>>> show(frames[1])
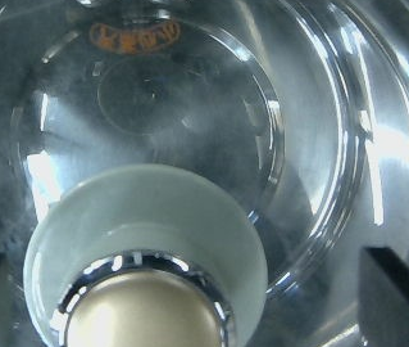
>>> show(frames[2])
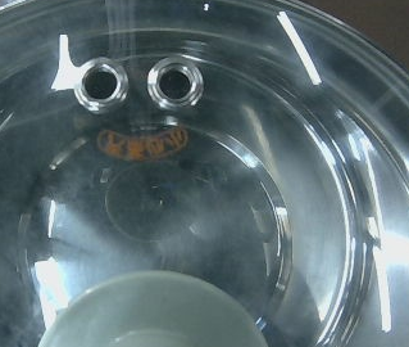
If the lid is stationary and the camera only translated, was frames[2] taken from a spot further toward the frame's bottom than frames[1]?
No.
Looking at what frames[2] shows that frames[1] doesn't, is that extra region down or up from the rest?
Up.
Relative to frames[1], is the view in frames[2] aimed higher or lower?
Higher.
